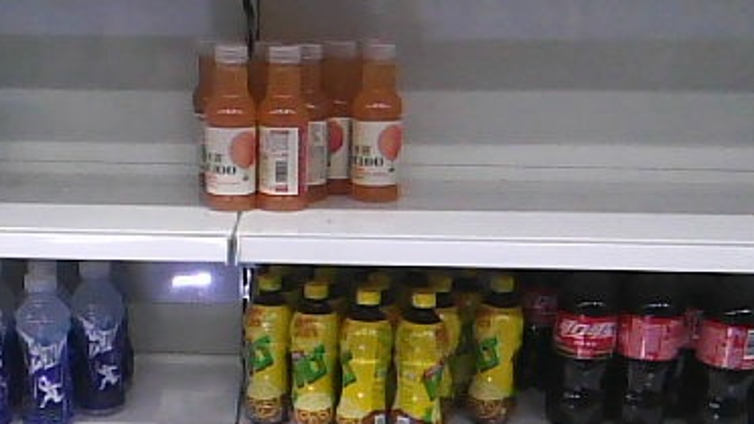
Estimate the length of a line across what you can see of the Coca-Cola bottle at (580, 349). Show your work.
Physical size ≈ 7.4 cm
Endpoints: (554, 346), (612, 353)
Size in the image = √((612 − 554)² + (353 − 346)²) = 58 px
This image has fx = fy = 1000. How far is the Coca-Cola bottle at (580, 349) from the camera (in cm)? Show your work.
Depth = focal length × physical size ÷ size in the image = 1000 × 7.4 ÷ 58 = 127.6 cm
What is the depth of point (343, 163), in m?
1.136
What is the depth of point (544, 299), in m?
1.318
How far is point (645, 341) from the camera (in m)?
1.303
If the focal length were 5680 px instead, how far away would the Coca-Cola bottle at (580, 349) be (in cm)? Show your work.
Depth = focal length × physical size ÷ size in the image = 5680 × 7.4 ÷ 58 = 724.7 cm
